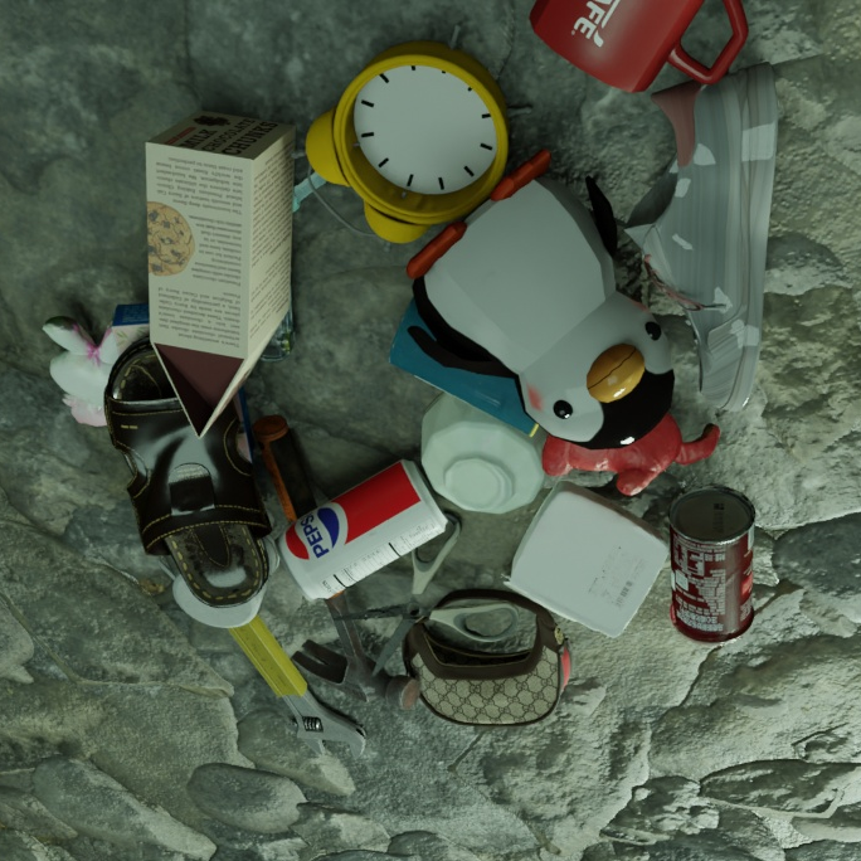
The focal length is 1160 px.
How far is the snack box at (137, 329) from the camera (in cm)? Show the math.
Edge pixels: (96, 351), (251, 450)
Physical size parallel to the image plane: about 15.0 cm
Apparent size = sqrt((251 - 96)^2 + (450 - 351)^2) = 184 px
Distance from the camera = focal length * physical size / apparent size = 1160 * 15.0 / 184 = 94.6 cm
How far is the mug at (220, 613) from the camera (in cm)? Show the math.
Edge pixels: (174, 600), (280, 557)
Physical size parallel to the image plane: about 10.6 cm
Apparent size = sqrt((280 - 174)^2 + (600 - 557)^2) = 114 px
Distance from the camera = focal length * physical size / apparent size = 1160 * 10.6 / 114 = 107.9 cm
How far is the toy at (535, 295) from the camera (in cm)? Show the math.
Edge pixels: (397, 338), (666, 338)
Physical size parallel to the image plane: about 18.1 cm
Apparent size = 666 - 397 = 269 px
Distance from the camera = focal length * physical size / apparent size = 1160 * 18.1 / 269 = 78.1 cm
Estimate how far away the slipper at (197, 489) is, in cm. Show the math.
Edge pixels: (147, 337), (223, 607)
Physical size parallel to the image plane: about 22.5 cm
Apparent size = sqrt((223 - 147)^2 + (607 - 337)^2) = 280 px
Distance from the camera = focal length * physical size / apparent size = 1160 * 22.5 / 280 = 93.2 cm
